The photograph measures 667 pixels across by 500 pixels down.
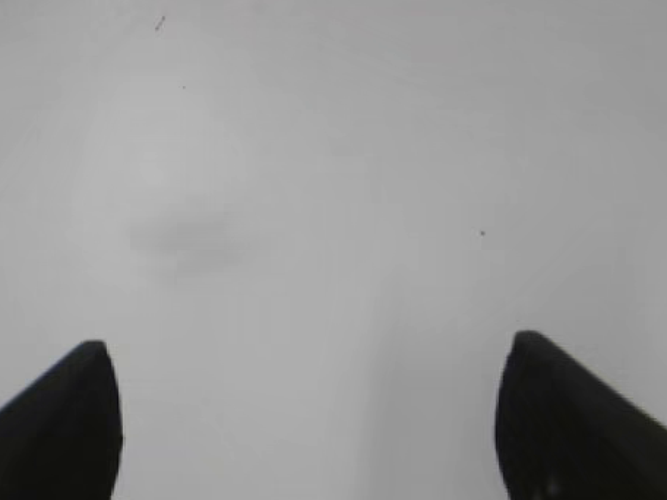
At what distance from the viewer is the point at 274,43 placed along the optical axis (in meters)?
0.368

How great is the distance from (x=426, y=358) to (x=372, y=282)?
0.046 metres

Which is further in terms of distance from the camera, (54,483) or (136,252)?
(136,252)

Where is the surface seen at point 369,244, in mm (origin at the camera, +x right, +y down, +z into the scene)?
(18, -3, 361)

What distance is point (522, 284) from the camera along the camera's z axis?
0.360 metres

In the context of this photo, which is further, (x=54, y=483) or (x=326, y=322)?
(x=326, y=322)

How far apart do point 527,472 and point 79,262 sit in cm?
29.6

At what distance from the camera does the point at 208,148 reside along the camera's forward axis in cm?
36.4

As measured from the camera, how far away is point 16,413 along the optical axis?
93mm

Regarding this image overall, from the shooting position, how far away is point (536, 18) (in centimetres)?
36.9

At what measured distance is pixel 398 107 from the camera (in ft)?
1.201

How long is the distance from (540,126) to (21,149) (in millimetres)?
263

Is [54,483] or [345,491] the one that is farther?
[345,491]

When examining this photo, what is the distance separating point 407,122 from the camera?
1.199 ft

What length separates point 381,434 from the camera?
35.4 cm

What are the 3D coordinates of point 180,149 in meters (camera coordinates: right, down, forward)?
(-0.078, -0.051, 0.364)

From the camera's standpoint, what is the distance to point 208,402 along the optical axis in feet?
1.162

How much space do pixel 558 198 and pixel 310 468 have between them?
18.2 cm

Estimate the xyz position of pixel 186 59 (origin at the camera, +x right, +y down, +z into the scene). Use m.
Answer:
(-0.075, -0.098, 0.367)

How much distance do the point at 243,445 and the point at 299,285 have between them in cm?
8.3
